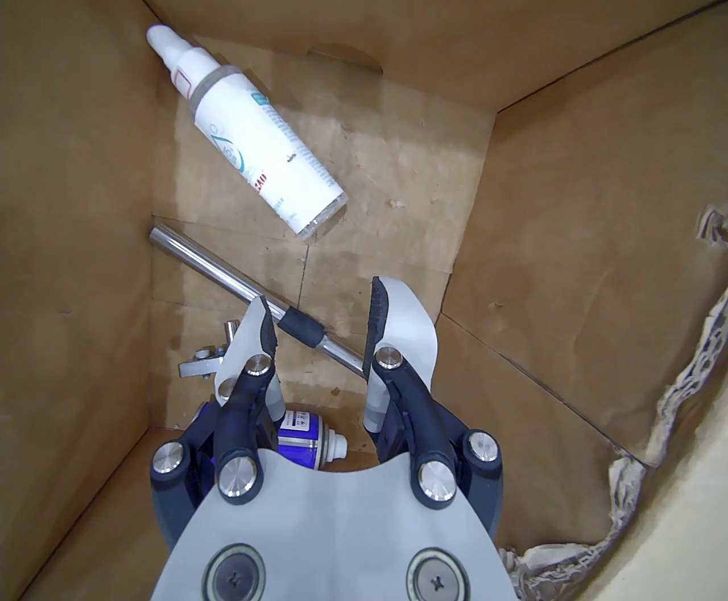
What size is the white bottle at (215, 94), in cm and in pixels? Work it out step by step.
Actual span ≈ 14.3 cm
Endpoints: (152, 26), (328, 217)
Span in the image = sqrt((328 - 152)^2 + (217 - 26)^2) = 260 px
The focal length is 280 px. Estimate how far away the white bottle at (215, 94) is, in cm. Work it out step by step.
Distance = focal length * actual span / span in the image = 280 * 14.3 / 260 = 15.4 cm
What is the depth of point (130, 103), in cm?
14.4
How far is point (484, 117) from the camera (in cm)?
18.4
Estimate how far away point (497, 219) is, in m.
0.170
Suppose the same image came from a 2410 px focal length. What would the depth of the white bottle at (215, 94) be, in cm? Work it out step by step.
Distance = focal length * actual span / span in the image = 2410 * 14.3 / 260 = 132.6 cm
